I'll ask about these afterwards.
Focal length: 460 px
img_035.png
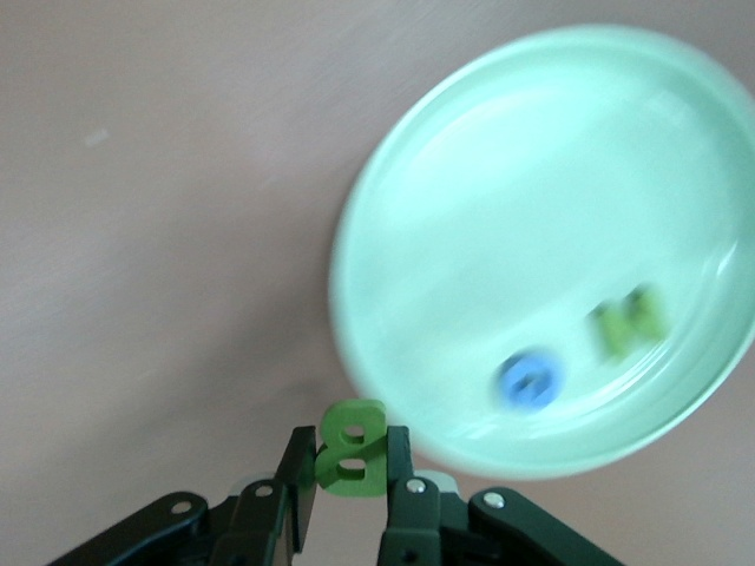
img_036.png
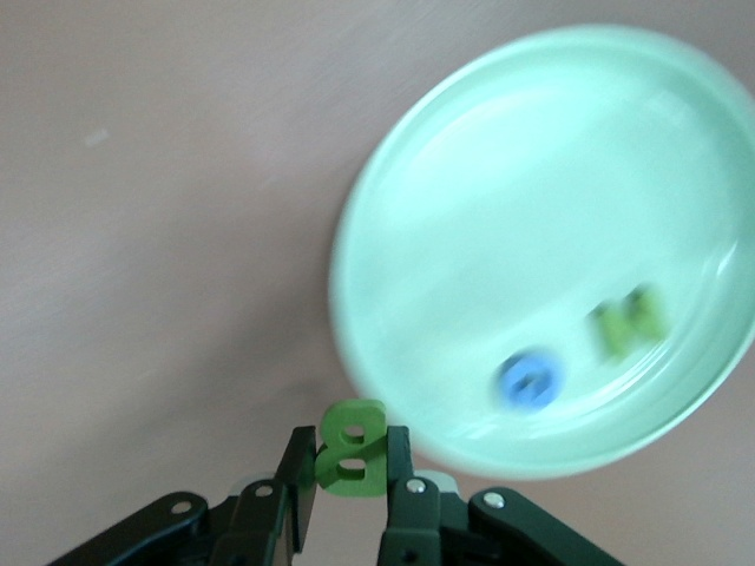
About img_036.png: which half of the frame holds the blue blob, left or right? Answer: right
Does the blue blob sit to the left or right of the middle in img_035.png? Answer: right
